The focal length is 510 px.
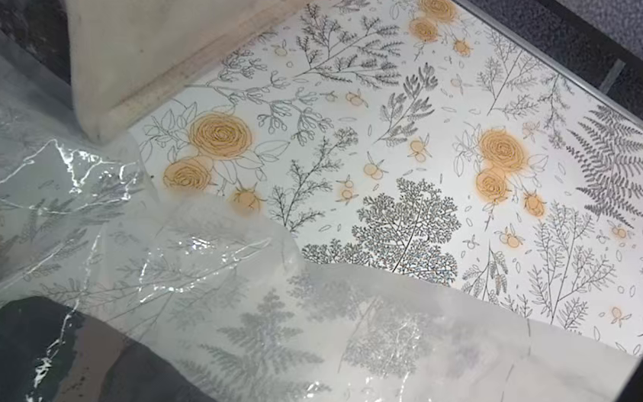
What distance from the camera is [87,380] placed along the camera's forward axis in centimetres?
28.6

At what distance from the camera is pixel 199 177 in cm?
38.2

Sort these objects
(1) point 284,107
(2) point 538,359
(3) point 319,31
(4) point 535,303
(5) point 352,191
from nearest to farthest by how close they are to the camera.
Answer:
(2) point 538,359 < (4) point 535,303 < (5) point 352,191 < (1) point 284,107 < (3) point 319,31

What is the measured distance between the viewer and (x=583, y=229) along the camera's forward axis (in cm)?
38.8

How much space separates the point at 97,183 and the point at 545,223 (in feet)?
1.011

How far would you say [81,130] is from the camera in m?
0.394

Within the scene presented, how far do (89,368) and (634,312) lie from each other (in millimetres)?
354

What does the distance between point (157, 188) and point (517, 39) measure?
1.269 ft

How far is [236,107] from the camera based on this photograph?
421 millimetres

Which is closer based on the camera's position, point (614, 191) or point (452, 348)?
point (452, 348)

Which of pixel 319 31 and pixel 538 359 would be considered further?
pixel 319 31

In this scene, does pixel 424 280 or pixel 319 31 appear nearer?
pixel 424 280

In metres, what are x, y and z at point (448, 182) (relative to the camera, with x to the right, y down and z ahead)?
(0.101, -0.014, 0.403)

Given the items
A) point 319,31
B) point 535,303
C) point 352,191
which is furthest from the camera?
point 319,31

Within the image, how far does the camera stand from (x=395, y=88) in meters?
0.454

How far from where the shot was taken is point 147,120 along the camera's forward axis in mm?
406

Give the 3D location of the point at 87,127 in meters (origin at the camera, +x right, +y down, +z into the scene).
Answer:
(-0.133, -0.037, 0.379)

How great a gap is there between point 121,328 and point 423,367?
0.170 m

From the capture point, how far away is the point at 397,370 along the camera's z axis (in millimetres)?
311

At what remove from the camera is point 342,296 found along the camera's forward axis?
338 millimetres

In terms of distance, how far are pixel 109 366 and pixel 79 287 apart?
5.6 cm

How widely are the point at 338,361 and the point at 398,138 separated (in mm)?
184

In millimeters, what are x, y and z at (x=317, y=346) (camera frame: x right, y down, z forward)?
(-1, 83, 317)
